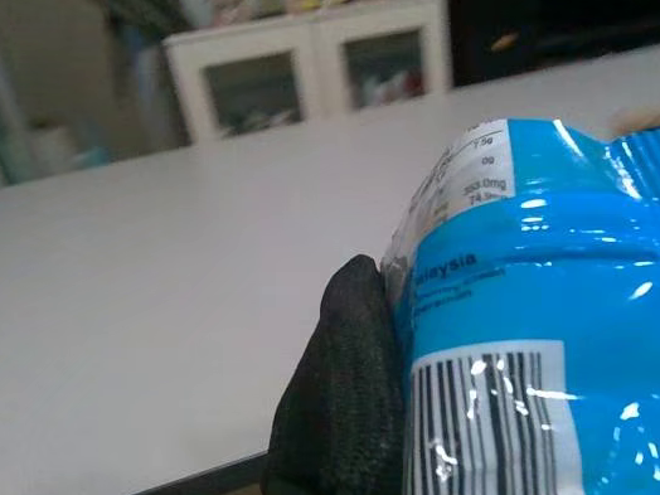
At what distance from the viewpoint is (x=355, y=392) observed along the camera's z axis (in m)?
0.06

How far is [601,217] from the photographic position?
0.206 feet

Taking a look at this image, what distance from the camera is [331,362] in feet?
0.22

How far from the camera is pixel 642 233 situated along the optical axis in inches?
2.48

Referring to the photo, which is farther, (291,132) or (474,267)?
(291,132)

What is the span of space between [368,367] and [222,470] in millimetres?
177

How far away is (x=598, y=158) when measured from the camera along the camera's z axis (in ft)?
0.23

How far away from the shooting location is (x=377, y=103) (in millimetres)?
1435

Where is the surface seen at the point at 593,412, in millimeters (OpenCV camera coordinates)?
(30, 19, 56)

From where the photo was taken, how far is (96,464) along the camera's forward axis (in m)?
0.23

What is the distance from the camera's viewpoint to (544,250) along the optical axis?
0.06 m

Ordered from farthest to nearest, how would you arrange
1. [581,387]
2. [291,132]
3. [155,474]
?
[291,132] > [155,474] > [581,387]

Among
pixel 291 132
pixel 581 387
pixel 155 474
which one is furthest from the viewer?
pixel 291 132

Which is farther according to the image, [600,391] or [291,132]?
[291,132]

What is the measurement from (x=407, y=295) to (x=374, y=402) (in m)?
0.02

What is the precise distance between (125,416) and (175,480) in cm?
5.7

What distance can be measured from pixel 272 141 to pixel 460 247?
27.94 inches

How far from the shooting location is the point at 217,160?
0.72 m

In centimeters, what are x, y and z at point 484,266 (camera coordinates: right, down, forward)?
(1.9, 0.2, 6.1)

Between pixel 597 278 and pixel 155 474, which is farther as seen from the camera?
pixel 155 474

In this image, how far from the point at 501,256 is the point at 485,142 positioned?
19 millimetres

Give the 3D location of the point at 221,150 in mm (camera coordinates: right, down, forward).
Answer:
(-161, -142, 755)
